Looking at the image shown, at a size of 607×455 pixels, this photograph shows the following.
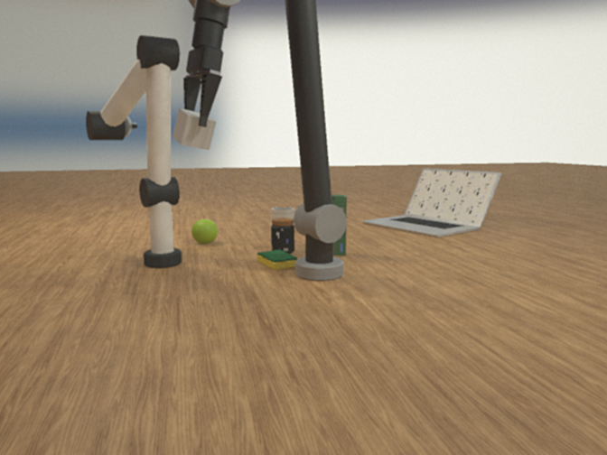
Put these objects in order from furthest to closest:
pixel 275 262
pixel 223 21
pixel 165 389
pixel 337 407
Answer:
pixel 275 262 > pixel 223 21 > pixel 165 389 > pixel 337 407

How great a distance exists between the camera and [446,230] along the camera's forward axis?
1719mm

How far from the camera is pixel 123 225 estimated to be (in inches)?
75.42

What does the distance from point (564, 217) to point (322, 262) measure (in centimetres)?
138.9

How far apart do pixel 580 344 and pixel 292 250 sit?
0.794 metres

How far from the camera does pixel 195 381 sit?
0.675 m

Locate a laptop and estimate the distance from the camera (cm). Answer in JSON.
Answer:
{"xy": [445, 203], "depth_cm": 194.0}

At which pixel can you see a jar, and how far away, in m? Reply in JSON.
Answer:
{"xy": [283, 235], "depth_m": 1.405}

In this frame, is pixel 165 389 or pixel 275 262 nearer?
pixel 165 389

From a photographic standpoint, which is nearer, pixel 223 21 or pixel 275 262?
pixel 223 21

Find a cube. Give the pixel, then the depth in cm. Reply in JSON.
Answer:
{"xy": [192, 131], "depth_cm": 96.1}

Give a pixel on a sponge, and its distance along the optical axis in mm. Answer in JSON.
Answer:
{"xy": [276, 259], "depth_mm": 1255}

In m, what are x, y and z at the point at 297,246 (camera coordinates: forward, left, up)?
(1.521, 0.018, -0.059)

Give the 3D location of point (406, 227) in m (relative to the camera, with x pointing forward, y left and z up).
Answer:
(1.773, -0.365, -0.002)

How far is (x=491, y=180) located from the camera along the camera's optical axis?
6.020ft

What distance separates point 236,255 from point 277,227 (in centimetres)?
14.2

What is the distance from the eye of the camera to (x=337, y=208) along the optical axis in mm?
1148

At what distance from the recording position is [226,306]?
97.9 cm

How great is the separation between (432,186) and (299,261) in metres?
1.015

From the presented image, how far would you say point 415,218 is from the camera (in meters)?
1.991

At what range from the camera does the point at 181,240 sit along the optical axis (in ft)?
5.317
